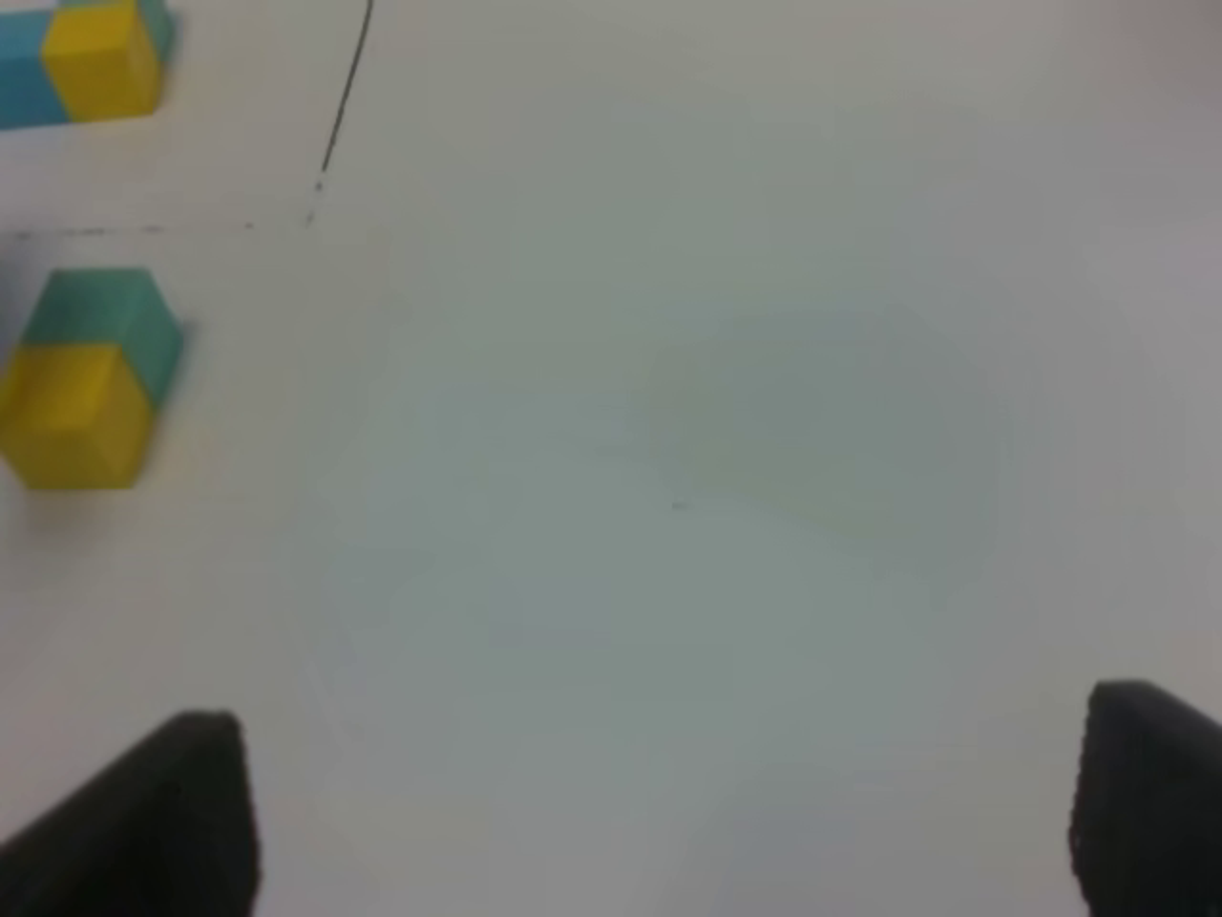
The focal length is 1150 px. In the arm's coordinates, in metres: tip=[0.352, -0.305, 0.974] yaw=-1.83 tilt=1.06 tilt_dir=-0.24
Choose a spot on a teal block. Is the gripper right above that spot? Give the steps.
Teal block: at (105, 316)
Going straight down, the gripper lands: below the picture
Error right in the picture ≈ -0.170 m
Error up in the picture ≈ 0.220 m
Picture right, in the arm's axes = (cos(yaw), sin(yaw)) = (cos(-1.83), sin(-1.83)) = (-0.256, -0.967)
Picture up, in the arm's axes = (-sin(yaw), cos(yaw)) = (0.967, -0.256)
Move = error right · picture right + error up · picture up = -0.170 · (-0.256, -0.967) + 0.220 · (0.967, -0.256) = (0.256, 0.108) m
New position = tip + move = (0.352, -0.305) + (0.256, 0.108) = (0.608, -0.197) m
Distance to move = √(0.256² + 0.108²) = 0.278 m
Lined up (within 0.02 m)? 0.278 ≥ 0.02, so no
